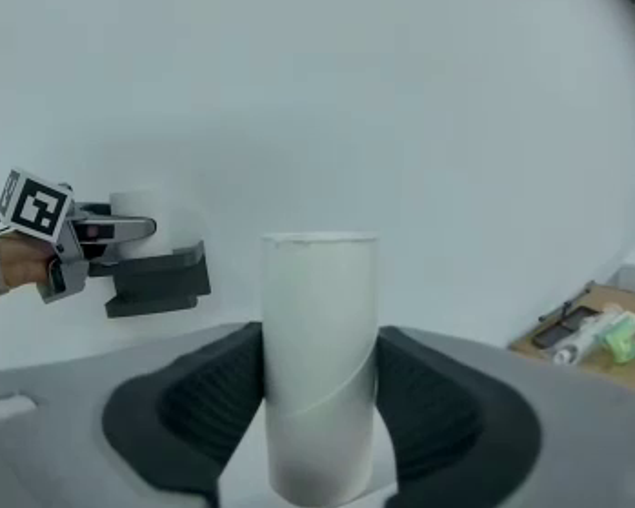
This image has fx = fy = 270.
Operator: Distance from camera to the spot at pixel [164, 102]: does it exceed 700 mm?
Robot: No
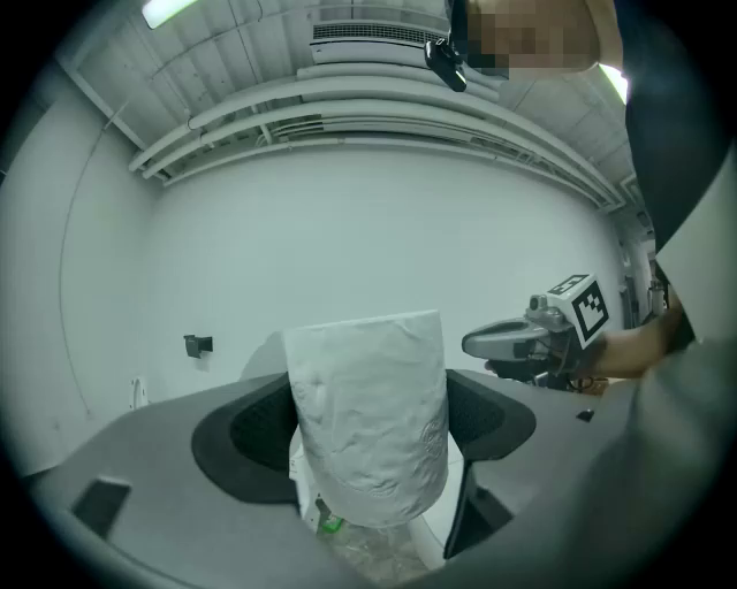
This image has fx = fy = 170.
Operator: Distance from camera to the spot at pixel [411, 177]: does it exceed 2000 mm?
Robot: No
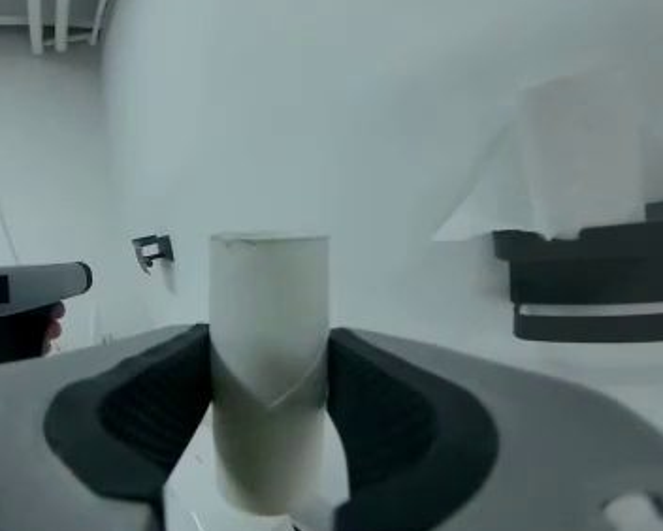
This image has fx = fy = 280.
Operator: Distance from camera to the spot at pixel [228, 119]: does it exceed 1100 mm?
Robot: No
